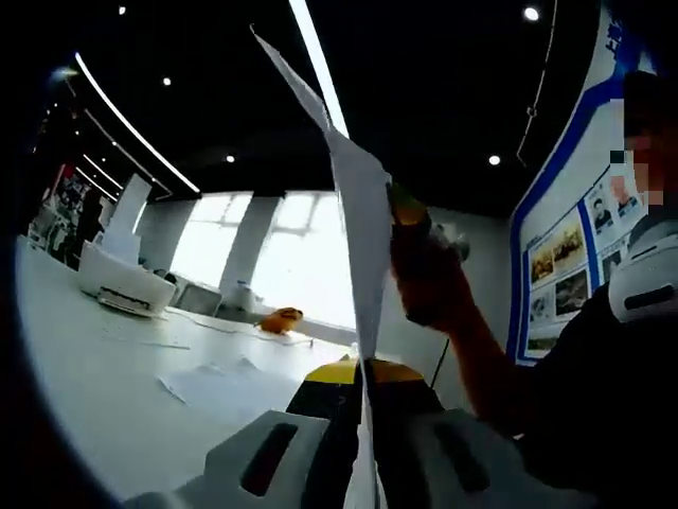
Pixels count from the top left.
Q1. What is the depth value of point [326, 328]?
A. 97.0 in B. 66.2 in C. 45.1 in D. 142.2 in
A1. A.

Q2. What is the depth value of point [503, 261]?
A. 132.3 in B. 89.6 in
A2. B.

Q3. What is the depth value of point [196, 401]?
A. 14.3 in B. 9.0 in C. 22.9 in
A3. B.

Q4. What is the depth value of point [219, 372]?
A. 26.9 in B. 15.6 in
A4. B.

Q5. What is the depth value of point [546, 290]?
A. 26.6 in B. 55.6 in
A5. B.

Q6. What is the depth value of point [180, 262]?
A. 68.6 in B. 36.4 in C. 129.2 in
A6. C.

